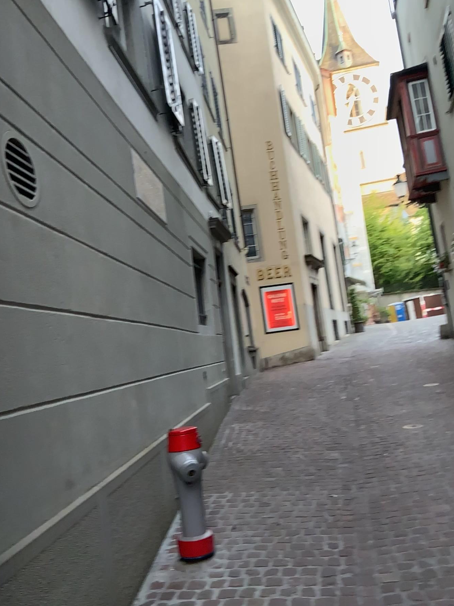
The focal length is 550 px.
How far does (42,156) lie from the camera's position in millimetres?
2699

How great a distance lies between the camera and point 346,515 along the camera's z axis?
3691 millimetres

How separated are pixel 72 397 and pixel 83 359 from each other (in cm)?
27

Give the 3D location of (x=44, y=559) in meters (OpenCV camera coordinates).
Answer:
(-0.67, 0.94, 2.02)

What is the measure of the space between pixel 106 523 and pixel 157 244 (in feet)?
9.10

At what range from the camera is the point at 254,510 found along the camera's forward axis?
397cm

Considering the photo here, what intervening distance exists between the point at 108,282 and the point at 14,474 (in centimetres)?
165

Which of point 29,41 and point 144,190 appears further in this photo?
point 144,190

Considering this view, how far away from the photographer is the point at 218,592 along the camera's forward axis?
2.87 metres

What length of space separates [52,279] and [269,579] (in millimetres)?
1937

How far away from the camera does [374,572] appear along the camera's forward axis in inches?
114

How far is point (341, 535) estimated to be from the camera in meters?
3.38

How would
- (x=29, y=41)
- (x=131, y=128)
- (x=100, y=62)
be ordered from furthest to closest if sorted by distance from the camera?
(x=131, y=128) → (x=100, y=62) → (x=29, y=41)

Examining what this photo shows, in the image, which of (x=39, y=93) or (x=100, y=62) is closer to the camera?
(x=39, y=93)

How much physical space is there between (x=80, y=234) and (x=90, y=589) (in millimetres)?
1790

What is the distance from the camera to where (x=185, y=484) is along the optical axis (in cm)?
332

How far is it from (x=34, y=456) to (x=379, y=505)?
8.51ft

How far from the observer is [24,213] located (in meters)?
2.41

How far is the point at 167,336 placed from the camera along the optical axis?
487cm

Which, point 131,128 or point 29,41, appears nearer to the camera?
point 29,41

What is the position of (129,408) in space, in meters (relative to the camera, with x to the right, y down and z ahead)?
(-0.62, 0.66, 3.46)

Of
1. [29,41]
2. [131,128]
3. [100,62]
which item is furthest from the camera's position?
[131,128]

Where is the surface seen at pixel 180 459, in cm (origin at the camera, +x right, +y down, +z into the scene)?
(-28, 94, 328)
